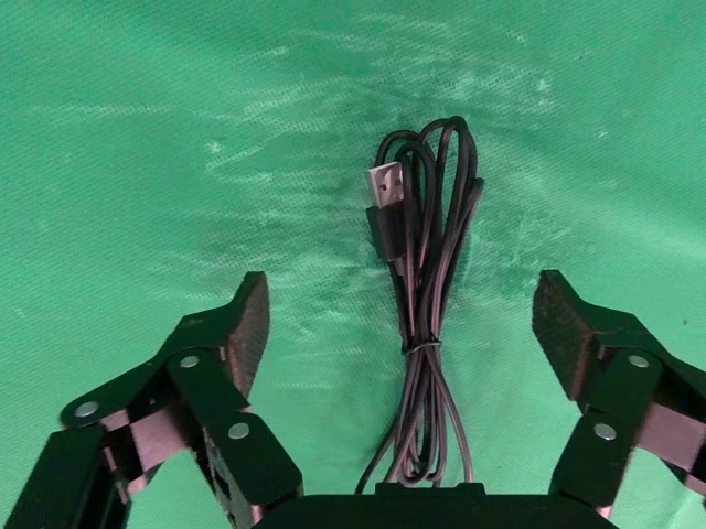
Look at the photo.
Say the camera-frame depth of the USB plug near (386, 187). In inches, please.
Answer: 6.5
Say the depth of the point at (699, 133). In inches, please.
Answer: 6.8
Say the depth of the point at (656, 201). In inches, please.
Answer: 7.0
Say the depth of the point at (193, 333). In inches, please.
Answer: 4.7
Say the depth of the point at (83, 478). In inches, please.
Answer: 3.1
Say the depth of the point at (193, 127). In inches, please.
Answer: 6.2
